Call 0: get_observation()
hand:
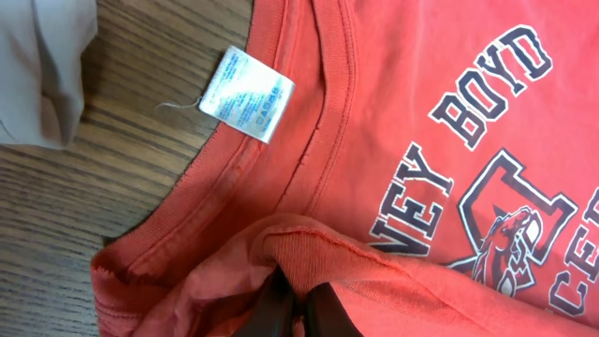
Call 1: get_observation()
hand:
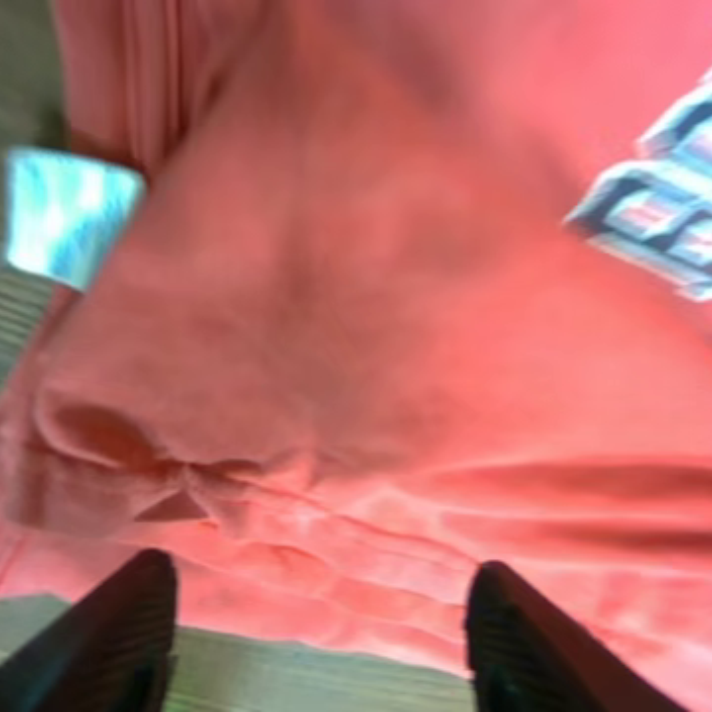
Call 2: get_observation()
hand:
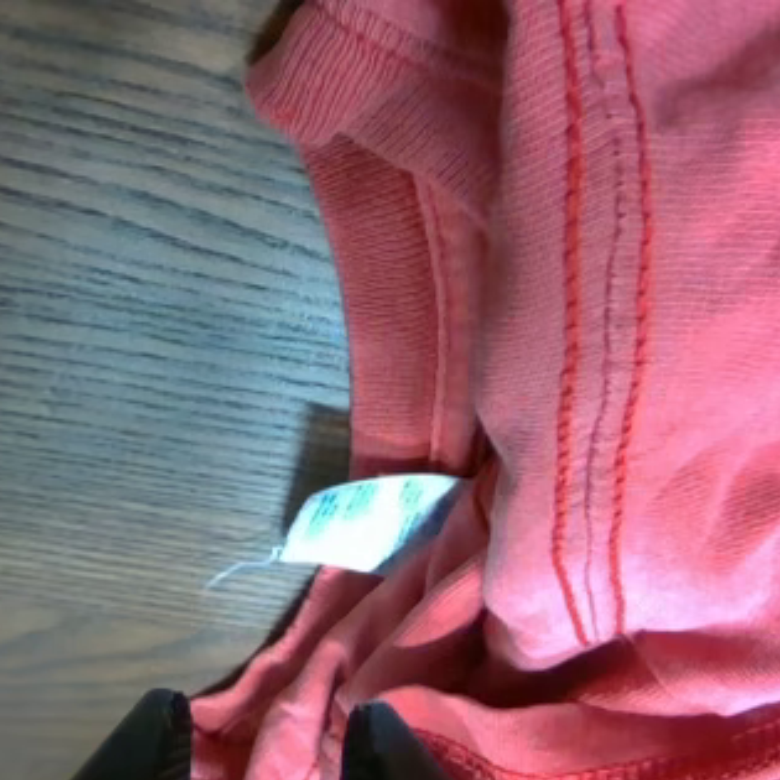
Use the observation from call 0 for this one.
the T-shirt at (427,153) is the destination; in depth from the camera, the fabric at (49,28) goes farther
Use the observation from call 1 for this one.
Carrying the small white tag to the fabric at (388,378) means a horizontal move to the right in the frame.
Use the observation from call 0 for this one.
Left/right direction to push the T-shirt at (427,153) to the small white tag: left.
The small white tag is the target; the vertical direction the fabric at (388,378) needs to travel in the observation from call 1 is up.
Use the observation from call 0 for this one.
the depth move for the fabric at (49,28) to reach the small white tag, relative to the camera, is farther
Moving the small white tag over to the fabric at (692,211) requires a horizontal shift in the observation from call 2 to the right.
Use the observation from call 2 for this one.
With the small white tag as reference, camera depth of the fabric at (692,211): closer.
